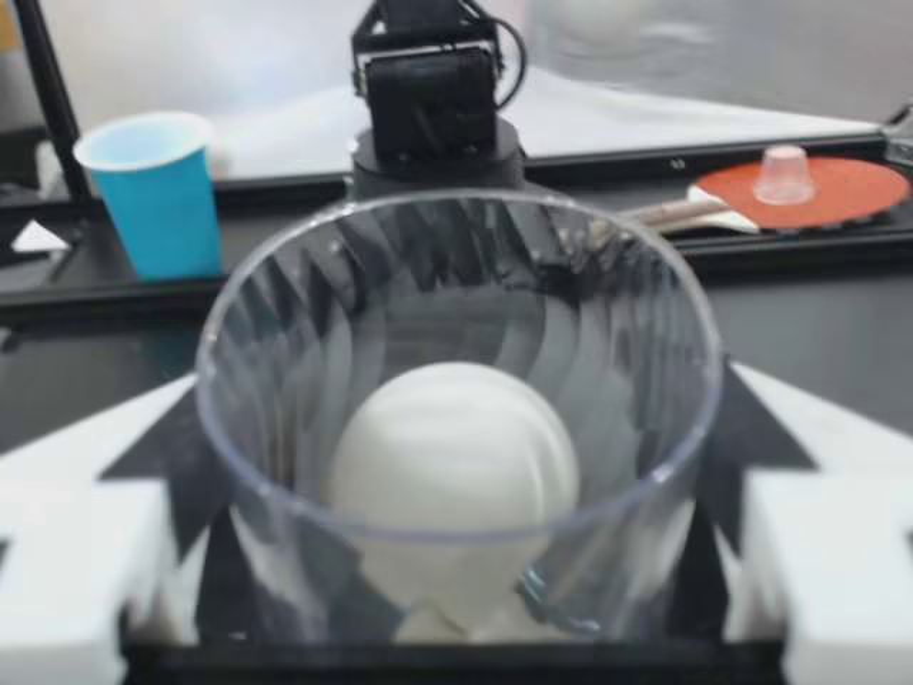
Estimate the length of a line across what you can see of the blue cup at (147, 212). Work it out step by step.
True size ≈ 11.8 cm
Edges: (140, 115), (153, 278)
Size in pixels = √((153 - 140)² + (278 - 115)²) = 164 px
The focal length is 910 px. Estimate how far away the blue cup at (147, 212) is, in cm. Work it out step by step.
Distance = focal length · true size / size in pixels = 910 · 11.8 / 164 = 65.5 cm
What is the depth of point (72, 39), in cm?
77.3
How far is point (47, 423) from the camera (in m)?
0.547
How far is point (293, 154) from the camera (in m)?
0.886
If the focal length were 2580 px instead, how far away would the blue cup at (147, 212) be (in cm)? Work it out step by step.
Distance = focal length · true size / size in pixels = 2580 · 11.8 / 164 = 185.6 cm
